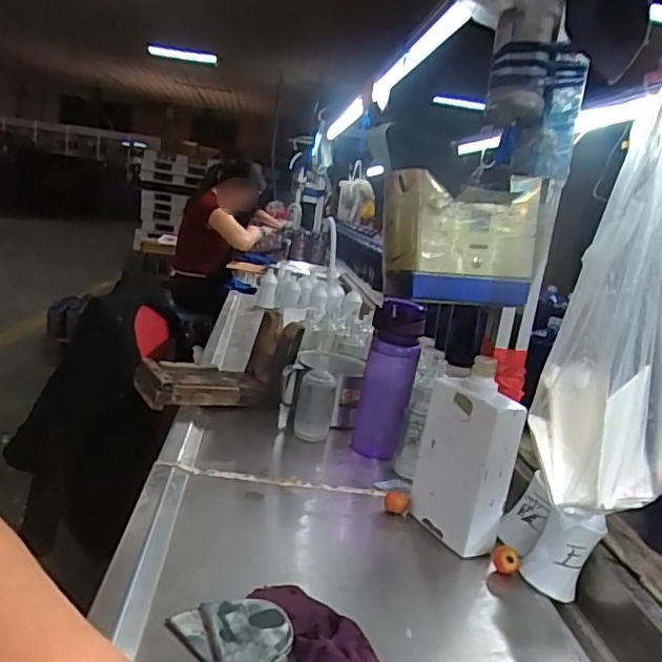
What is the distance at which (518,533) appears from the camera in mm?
683

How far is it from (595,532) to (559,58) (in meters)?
0.498

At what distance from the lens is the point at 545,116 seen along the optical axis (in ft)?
2.176

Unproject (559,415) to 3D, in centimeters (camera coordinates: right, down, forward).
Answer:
(18.4, 6.8, 48.8)

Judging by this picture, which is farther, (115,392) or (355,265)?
(355,265)

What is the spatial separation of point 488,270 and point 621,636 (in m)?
0.398

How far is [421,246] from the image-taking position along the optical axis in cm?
63.3

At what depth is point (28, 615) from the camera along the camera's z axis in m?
0.207

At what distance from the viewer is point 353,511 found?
734 millimetres

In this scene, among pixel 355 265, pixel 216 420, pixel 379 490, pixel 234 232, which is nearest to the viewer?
pixel 379 490

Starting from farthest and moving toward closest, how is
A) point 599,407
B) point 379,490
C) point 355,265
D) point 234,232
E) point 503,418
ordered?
point 355,265 > point 234,232 > point 379,490 > point 503,418 > point 599,407

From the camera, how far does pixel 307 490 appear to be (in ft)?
2.459

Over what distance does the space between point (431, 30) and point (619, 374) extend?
41.22 inches

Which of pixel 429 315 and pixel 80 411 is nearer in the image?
pixel 429 315

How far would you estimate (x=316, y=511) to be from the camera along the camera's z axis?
73.7 centimetres

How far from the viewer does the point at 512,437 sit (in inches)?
24.63

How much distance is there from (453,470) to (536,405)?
19.3 cm

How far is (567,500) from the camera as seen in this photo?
1.560 ft

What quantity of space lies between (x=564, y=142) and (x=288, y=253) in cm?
223.0

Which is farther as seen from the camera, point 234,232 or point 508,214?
point 234,232

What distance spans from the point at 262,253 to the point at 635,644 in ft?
7.808

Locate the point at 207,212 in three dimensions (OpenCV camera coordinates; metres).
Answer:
(-0.530, -0.507, 2.605)

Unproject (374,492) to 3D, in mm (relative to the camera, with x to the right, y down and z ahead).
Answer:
(56, 206, 777)
